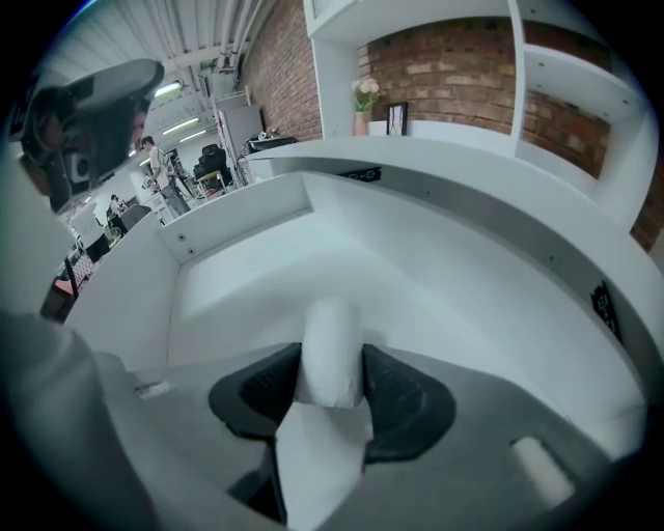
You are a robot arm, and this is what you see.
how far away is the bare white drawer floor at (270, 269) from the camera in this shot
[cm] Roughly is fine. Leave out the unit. 19
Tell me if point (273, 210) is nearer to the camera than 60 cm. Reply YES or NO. YES
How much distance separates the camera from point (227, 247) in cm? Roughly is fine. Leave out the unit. 23
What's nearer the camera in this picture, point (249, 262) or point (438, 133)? point (249, 262)
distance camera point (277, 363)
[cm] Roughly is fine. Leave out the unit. 8
